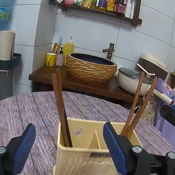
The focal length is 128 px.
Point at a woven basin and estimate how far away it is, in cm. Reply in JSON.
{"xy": [92, 66], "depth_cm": 75.8}
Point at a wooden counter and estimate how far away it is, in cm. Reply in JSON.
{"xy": [89, 85], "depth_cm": 80.9}
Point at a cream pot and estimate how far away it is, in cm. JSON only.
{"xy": [133, 80], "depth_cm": 72.3}
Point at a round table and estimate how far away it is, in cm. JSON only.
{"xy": [31, 118], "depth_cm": 42.7}
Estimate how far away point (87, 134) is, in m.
0.23
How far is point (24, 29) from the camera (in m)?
0.75
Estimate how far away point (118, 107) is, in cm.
60.2
